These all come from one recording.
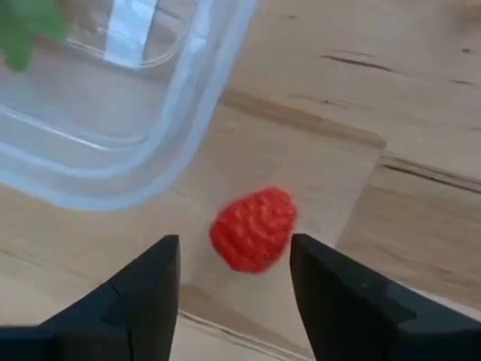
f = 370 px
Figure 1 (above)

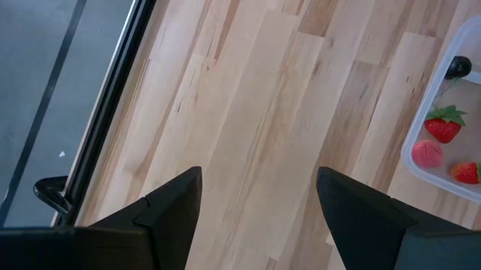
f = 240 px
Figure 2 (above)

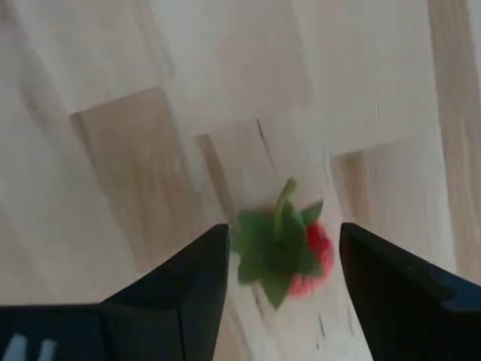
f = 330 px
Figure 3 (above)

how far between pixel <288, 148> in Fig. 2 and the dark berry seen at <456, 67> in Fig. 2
20.5 centimeters
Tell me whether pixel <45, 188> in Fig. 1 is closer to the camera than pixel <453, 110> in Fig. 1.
no
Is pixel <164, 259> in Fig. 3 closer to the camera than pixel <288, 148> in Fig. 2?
yes
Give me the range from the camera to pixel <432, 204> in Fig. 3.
13.1 centimeters
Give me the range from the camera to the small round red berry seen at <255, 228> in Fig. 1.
12.3 centimeters
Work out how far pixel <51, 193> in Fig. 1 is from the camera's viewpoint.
13.4 centimeters
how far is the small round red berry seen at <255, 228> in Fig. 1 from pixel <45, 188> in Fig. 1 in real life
8.0 centimeters
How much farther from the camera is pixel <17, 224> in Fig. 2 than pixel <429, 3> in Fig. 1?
143.2 centimeters
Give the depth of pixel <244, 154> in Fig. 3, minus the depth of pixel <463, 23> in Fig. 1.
2.7 centimeters
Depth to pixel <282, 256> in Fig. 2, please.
31.4 centimeters
